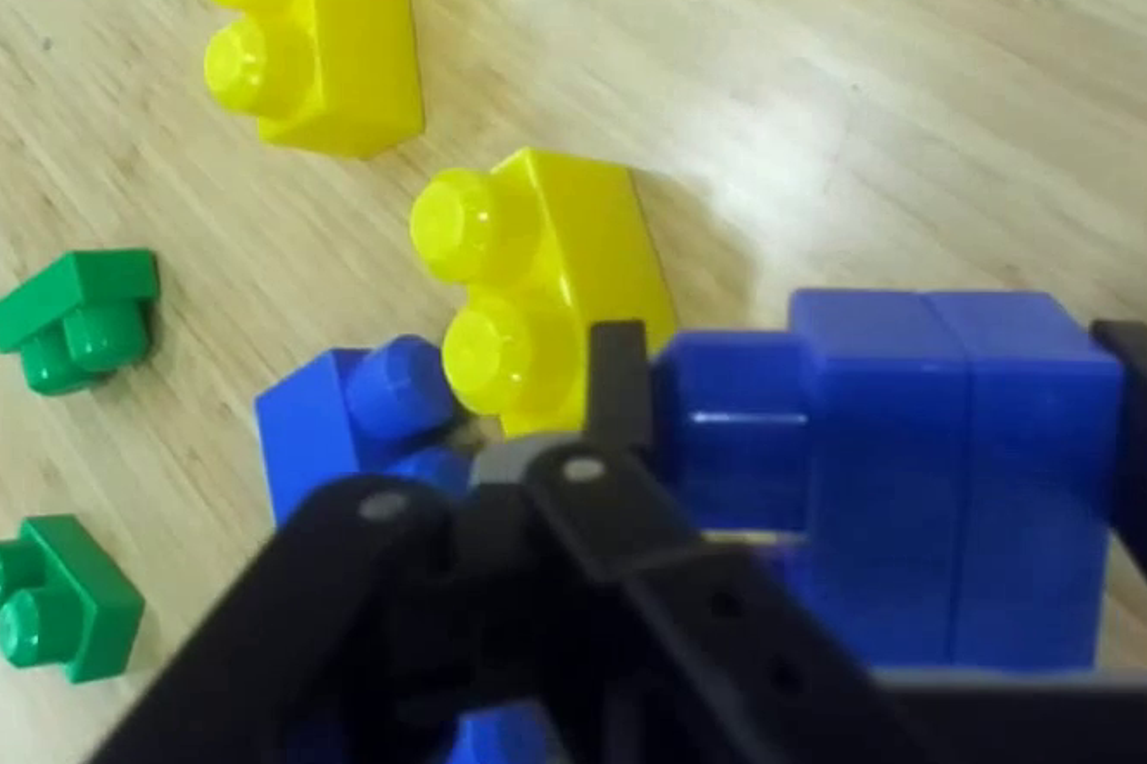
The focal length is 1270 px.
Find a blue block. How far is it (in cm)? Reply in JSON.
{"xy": [888, 360], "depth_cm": 14.7}
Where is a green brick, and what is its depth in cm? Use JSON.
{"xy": [50, 588], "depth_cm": 45.4}
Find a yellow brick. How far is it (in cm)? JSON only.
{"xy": [527, 230], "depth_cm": 29.7}
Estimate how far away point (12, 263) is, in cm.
53.6
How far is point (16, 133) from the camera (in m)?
0.543
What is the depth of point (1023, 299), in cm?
17.5
